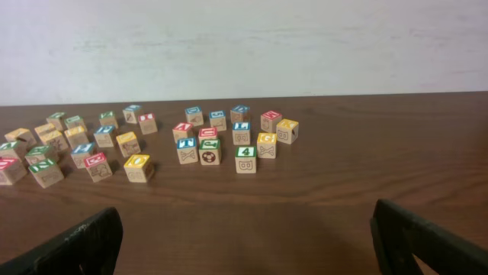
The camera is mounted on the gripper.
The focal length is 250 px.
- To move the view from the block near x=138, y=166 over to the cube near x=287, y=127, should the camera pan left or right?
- Right.
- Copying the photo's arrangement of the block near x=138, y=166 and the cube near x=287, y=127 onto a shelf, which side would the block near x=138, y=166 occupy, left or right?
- Left.
